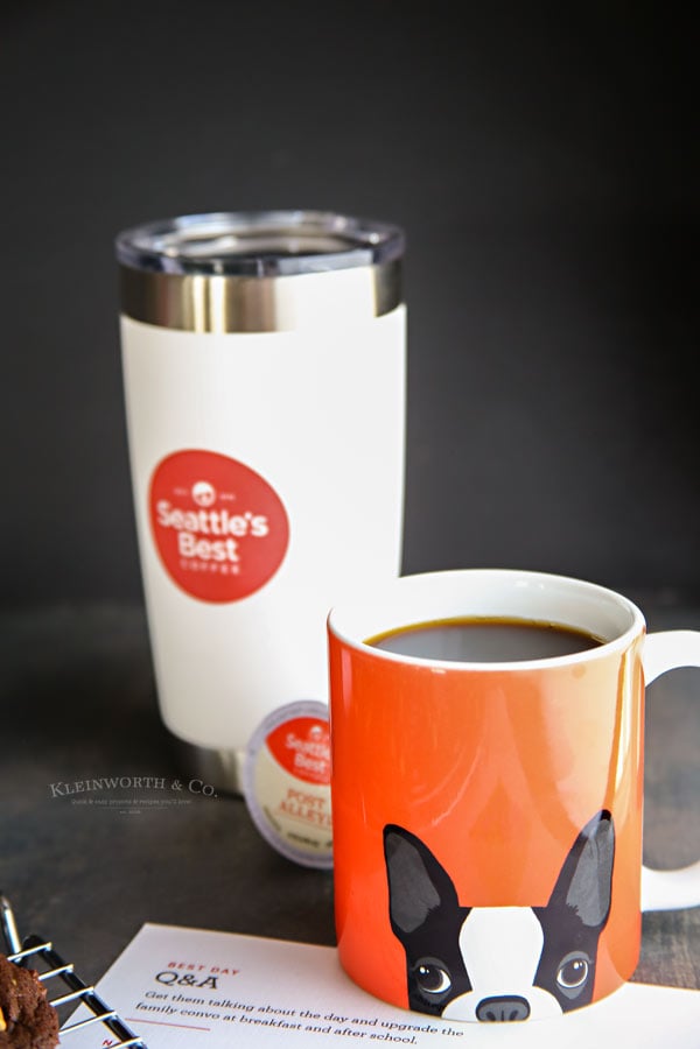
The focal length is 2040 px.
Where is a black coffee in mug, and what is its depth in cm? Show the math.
Position in the image: (484, 640)
Edges: (368, 642), (601, 642)
Span in pixels = 601 - 368 = 233 px
Actual span ≈ 6.0 cm
Distance from the camera = focal length × actual span / span in pixels = 2040 × 6.0 / 233 = 52.5 cm
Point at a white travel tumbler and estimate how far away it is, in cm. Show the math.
Position in the image: (257, 453)
Edges: (233, 789), (275, 211)
Span in pixels = √((275 - 233)² + (789 - 211)²) = 580 px
Actual span ≈ 17.8 cm
Distance from the camera = focal length × actual span / span in pixels = 2040 × 17.8 / 580 = 62.6 cm
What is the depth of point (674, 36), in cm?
76.7
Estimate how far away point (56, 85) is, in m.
0.797
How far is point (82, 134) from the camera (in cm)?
80.3
